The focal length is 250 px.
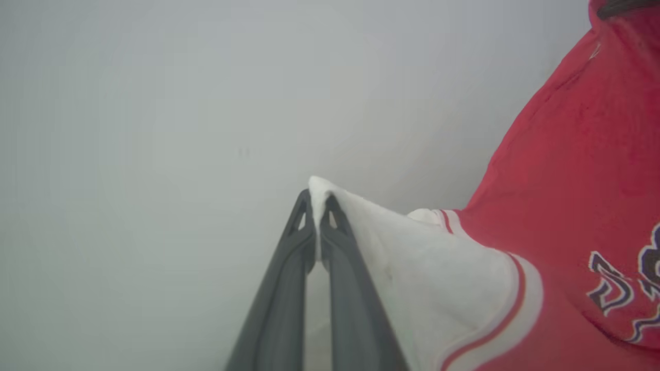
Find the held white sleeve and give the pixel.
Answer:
(438, 267)

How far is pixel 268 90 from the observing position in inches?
14.44

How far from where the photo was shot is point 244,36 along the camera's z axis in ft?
1.11

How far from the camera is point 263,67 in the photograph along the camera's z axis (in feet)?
1.17

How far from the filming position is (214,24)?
0.32m

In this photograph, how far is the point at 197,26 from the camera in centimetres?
32.1
